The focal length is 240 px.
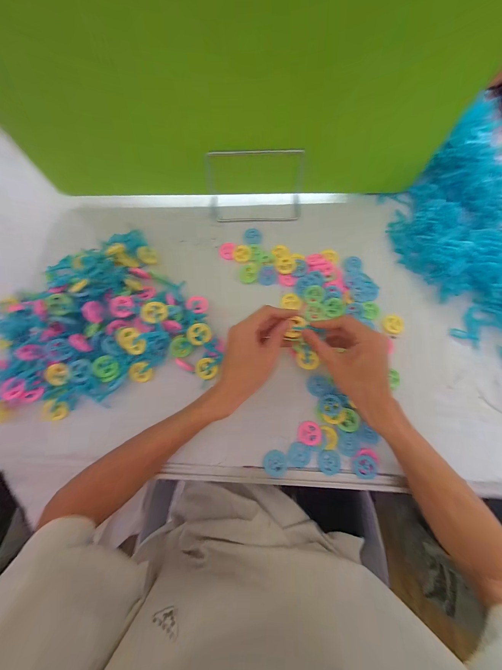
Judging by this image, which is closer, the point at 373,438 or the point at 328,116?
the point at 373,438

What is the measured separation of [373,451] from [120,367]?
0.362 meters

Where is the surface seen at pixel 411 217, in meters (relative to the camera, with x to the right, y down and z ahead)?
(0.264, -0.195, 0.400)

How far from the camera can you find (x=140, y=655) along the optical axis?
19.1 cm

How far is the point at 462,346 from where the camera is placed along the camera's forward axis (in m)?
0.360

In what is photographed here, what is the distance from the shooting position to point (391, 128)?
38.0 cm

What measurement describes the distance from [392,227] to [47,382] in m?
0.586

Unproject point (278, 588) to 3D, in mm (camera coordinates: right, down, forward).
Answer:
(34, 305, 291)

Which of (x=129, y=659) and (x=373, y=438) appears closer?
(x=129, y=659)

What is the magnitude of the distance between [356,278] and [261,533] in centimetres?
39.9

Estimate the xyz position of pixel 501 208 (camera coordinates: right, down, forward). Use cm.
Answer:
(39.5, -20.0, 38.3)

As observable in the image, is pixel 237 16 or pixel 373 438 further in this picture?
pixel 237 16

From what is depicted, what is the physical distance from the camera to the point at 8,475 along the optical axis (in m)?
0.581

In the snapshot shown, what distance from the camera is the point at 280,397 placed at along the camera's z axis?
1.257ft

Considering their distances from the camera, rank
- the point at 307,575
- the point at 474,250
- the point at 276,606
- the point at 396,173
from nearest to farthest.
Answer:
the point at 276,606
the point at 307,575
the point at 474,250
the point at 396,173

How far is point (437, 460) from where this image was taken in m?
0.281

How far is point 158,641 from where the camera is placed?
20.3 centimetres

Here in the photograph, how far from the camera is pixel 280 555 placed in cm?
31.9

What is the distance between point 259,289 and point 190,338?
8.60 inches

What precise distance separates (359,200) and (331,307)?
218mm

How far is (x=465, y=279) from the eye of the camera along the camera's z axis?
36.0 centimetres

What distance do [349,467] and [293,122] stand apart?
560 millimetres

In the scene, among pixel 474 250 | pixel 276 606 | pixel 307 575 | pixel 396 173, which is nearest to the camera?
pixel 276 606
